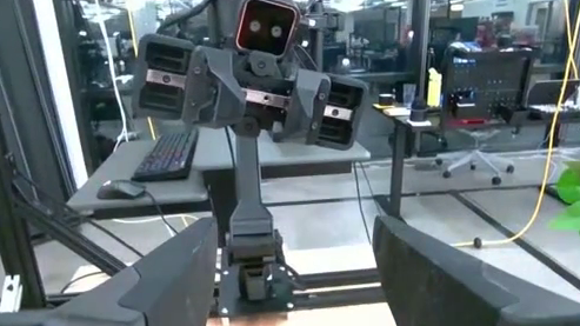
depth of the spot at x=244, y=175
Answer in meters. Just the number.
0.624
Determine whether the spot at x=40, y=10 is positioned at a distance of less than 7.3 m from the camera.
Yes.
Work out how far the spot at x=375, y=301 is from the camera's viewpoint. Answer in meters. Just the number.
0.663
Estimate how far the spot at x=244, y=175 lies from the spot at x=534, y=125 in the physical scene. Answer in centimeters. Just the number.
233.3
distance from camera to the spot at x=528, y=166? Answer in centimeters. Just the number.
388.5
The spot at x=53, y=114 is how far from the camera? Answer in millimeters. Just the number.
2976
